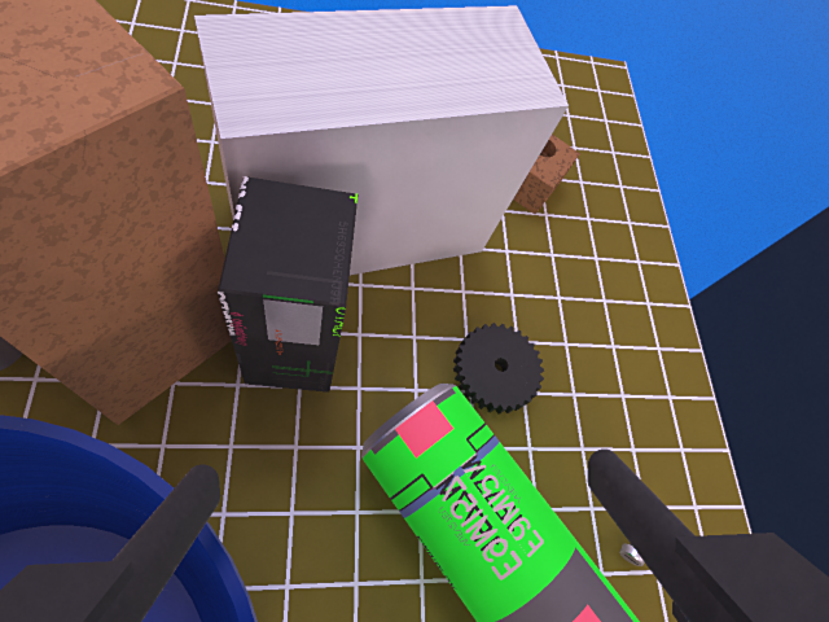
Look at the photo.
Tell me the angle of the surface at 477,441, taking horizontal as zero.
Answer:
26 degrees
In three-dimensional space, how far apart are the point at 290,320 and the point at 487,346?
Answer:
12.8 centimetres
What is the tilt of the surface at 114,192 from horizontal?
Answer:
90 degrees
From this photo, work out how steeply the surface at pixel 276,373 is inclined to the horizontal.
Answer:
90 degrees
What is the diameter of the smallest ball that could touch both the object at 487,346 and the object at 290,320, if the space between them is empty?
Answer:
6.4 centimetres
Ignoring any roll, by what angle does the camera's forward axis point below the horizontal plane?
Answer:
63 degrees
